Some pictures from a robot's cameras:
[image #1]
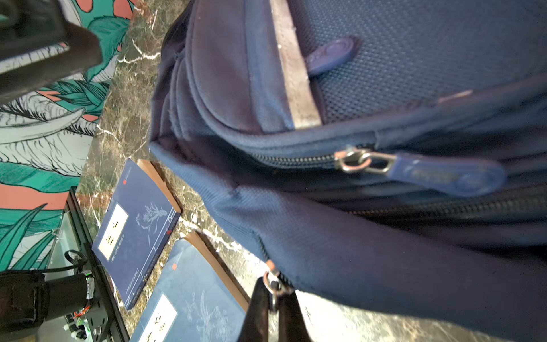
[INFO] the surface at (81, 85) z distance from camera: 18.7 in
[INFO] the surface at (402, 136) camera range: 2.6 in
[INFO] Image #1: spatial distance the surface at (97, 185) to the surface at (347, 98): 22.8 in
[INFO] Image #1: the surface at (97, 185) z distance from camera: 17.6 in
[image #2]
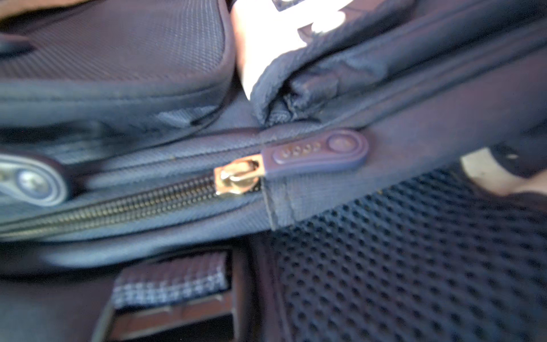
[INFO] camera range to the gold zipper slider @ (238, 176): 2.4 in
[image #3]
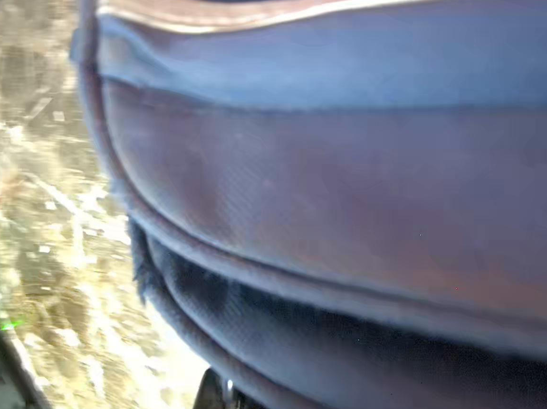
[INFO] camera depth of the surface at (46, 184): 11.0 in
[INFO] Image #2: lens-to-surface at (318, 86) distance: 2.4 in
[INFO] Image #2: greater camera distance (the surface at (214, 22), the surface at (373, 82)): The surface at (214, 22)
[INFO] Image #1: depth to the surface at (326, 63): 3.1 in
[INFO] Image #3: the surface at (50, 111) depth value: 10.7 in
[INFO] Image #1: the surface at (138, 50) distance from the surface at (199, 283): 18.2 in
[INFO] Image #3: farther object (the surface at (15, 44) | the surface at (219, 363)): The surface at (15, 44)
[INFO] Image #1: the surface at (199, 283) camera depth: 8.8 in
